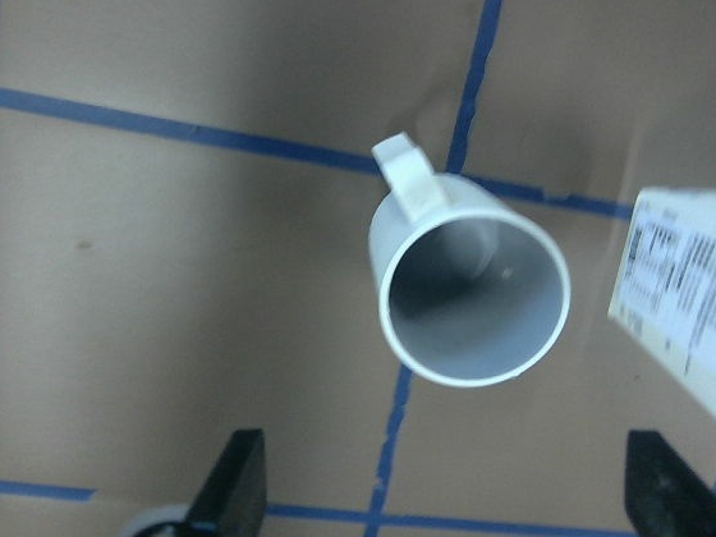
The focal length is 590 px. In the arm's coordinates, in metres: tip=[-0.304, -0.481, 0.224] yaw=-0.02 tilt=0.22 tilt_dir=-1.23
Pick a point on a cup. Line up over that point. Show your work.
Cup: pixel (472, 280)
Going straight down, the gripper lands at: (385, 212)
Gap right in the picture ≈ 0.056 m
Gap up in the picture ≈ -0.047 m
Picture right, in the arm's axes = (cos(yaw), sin(yaw)) = (cos(-0.02), sin(-0.02)) = (1.000, -0.020)
Picture up, in the arm's axes = (-sin(yaw), cos(yaw)) = (0.020, 1.000)
Move = gap right × picture right + gap up × picture up = 0.056 × (1.000, -0.020) + (-0.047) × (0.020, 1.000) = (0.055, -0.048) m
Goal = tip + move = (-0.304, -0.481) + (0.055, -0.048) = (-0.249, -0.529) m
Distance to move = √(0.055² + (-0.048)²) = 0.073 m
Already lined up (within 0.02 m)? 0.073 ≥ 0.02, so no
